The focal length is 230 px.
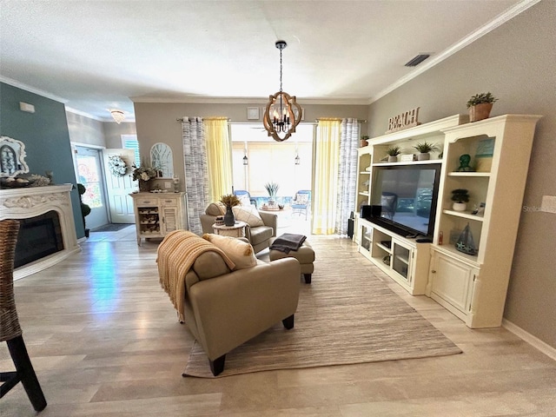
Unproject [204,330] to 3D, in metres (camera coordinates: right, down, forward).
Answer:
(-0.47, 0.78, 1.46)

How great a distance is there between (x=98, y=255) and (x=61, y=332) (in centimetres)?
221

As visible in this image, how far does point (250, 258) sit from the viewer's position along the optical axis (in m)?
1.71

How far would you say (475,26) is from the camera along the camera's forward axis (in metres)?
2.15

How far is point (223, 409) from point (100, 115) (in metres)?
6.69

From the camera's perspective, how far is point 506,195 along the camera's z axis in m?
1.87

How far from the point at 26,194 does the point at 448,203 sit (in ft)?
17.7

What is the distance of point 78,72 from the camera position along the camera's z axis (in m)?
3.11

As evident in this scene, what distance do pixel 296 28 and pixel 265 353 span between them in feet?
9.46

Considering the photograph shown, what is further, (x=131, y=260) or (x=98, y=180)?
(x=98, y=180)

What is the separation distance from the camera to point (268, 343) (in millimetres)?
1873

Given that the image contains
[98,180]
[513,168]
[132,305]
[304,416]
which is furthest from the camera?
[98,180]

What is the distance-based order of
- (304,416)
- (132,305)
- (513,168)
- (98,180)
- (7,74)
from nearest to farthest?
1. (304,416)
2. (513,168)
3. (132,305)
4. (7,74)
5. (98,180)

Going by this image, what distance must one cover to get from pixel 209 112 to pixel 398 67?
10.6ft

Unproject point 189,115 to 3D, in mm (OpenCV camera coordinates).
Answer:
(-1695, -1779, 4379)

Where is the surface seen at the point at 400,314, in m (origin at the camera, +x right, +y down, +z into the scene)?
(1.22, 1.05, 2.25)

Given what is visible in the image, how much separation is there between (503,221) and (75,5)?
3940mm

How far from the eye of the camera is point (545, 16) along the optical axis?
1729mm

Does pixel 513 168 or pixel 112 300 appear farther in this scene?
pixel 112 300

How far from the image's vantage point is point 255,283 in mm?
1666

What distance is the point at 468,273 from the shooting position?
209cm

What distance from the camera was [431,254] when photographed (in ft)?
8.18

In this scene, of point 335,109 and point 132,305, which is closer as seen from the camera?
point 132,305
